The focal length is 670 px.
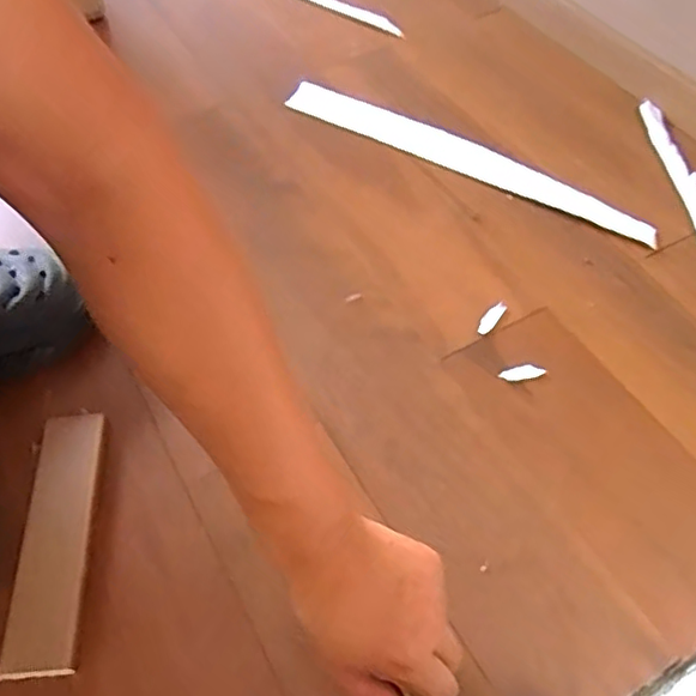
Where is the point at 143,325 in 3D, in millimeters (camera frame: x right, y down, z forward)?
(-103, -11, 334)

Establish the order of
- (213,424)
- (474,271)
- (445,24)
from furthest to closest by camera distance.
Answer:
(445,24), (474,271), (213,424)

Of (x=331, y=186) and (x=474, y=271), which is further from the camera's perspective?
(x=331, y=186)

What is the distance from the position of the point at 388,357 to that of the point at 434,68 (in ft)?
1.515

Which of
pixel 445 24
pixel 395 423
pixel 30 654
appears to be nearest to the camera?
pixel 30 654

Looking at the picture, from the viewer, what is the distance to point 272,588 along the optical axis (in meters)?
0.479

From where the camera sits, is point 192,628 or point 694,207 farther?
point 694,207

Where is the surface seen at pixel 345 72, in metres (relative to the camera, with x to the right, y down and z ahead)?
(-0.003, -0.349, 0.860)

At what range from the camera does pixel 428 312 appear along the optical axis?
63.4cm

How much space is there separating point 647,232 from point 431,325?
0.811 ft

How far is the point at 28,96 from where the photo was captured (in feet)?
0.840

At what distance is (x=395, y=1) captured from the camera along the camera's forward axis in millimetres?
921

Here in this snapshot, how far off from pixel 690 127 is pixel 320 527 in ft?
2.125

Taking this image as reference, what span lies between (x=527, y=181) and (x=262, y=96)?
1.106 feet

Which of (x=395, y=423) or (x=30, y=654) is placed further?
(x=395, y=423)

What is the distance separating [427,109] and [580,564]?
1.789 feet

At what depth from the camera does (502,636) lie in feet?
1.515

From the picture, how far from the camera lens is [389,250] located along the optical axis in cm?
68.0

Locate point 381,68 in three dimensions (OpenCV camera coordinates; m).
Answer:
(0.043, -0.358, 0.869)

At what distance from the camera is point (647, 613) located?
0.468 m

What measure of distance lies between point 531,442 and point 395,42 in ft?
1.951

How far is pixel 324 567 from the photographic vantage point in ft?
1.286

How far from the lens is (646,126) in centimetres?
77.6
